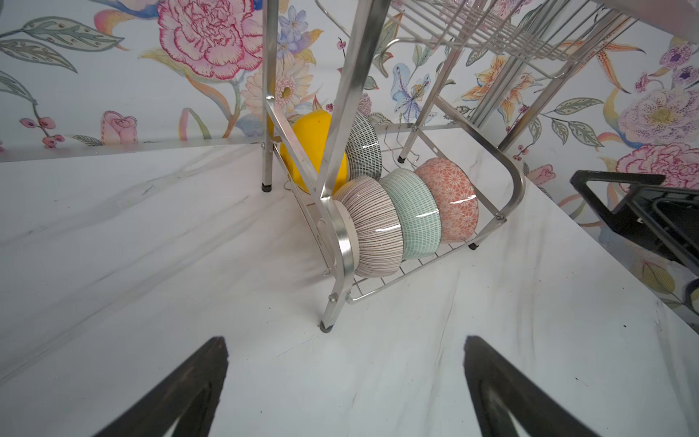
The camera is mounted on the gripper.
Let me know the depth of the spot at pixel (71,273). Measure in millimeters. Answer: Approximately 270 millimeters
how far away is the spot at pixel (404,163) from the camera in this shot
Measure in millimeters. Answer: Approximately 565 millimeters
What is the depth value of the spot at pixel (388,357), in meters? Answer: Approximately 0.303 meters
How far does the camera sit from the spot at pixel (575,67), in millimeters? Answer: Approximately 285 millimeters
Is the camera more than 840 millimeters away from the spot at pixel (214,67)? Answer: No
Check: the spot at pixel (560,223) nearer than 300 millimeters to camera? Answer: No
